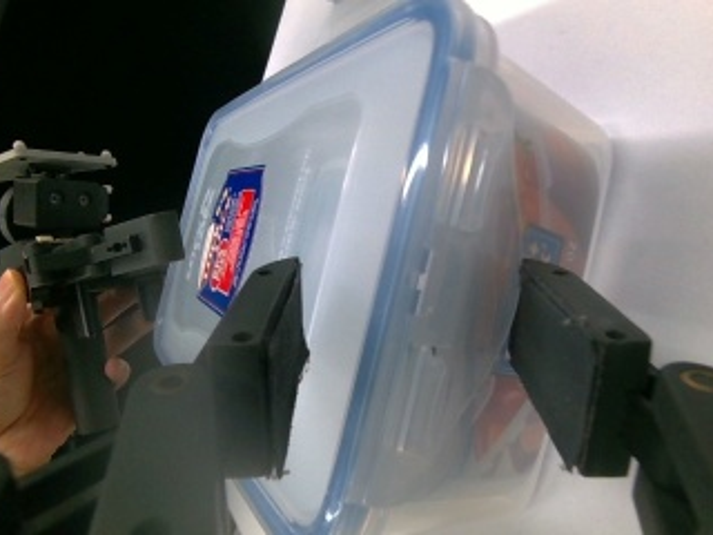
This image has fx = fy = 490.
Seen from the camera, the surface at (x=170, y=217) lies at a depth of 9.0 in.
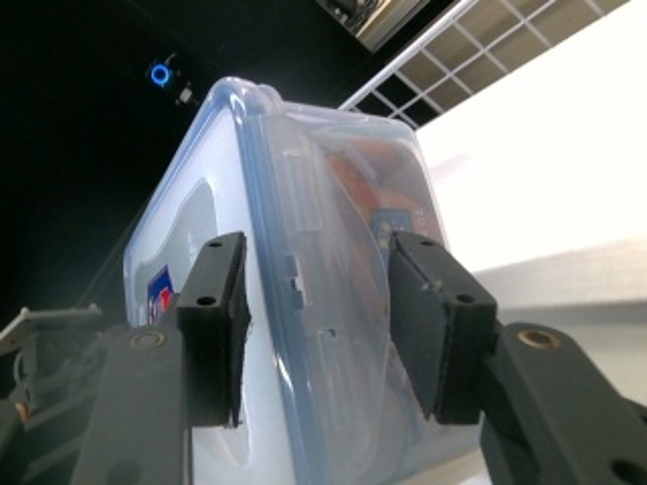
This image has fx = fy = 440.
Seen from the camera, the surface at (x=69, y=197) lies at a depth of 47.5 in.
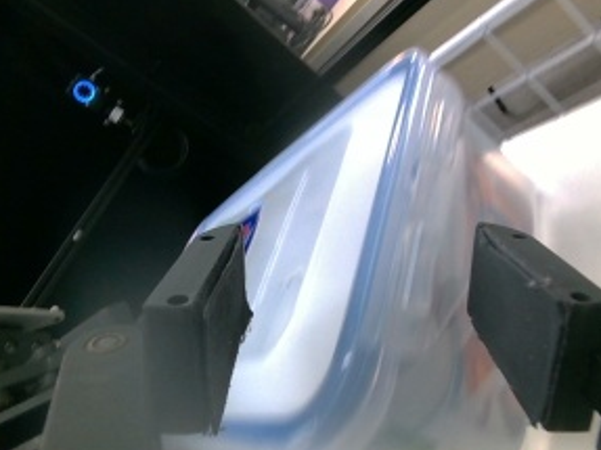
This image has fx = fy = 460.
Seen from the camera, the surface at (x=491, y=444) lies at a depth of 3.9 in.
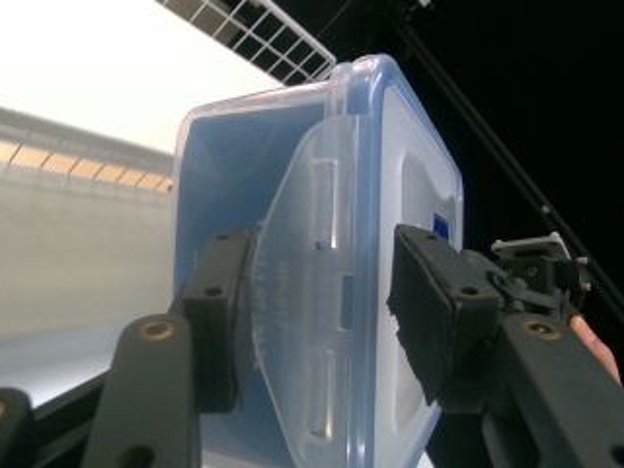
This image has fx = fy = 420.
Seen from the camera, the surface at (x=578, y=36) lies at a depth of 45.8 in.
